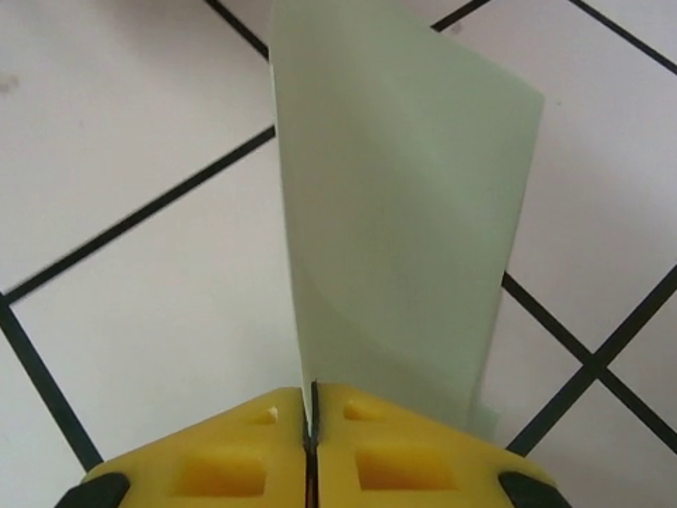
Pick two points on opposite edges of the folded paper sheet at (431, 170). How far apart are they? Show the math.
Actual size ≈ 6.8 cm
Edges: (279, 143), (523, 187)
Size in pixels = √((523 − 279)² + (187 − 143)²) = 248 px
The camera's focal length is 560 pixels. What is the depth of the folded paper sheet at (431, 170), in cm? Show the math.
Depth = focal length × actual size / size in pixels = 560 × 6.8 / 248 = 15.4 cm
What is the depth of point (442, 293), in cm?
13.6
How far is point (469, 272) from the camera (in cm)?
13.9
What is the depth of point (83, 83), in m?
0.16
